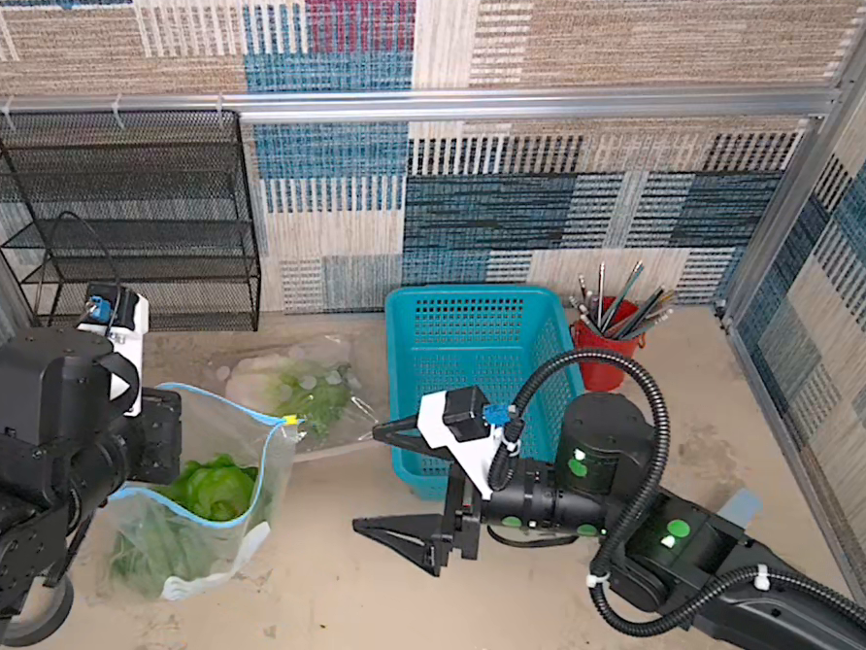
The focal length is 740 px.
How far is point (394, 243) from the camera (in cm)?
116.4
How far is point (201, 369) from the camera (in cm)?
116.8
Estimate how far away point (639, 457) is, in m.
0.500
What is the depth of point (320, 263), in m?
1.192
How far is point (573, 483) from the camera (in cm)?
54.2
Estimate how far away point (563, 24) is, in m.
0.897
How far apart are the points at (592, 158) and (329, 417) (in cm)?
52.9
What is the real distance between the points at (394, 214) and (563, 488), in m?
0.669
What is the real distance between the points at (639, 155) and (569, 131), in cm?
11.8
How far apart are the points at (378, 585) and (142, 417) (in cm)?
48.6
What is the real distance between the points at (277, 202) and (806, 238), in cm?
77.1
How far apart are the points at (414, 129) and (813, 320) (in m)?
0.634
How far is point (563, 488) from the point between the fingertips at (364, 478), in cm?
16.5
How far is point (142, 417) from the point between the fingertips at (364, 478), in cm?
19.4
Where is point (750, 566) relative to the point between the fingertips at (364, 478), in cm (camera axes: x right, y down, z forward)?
26.4, 4.6, -12.0
